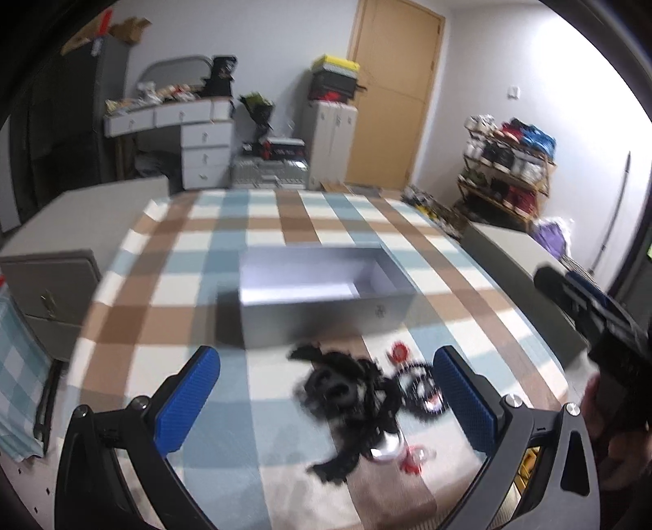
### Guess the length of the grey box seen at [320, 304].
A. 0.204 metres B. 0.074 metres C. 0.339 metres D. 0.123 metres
A

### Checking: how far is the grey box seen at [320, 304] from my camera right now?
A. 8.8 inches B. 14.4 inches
A

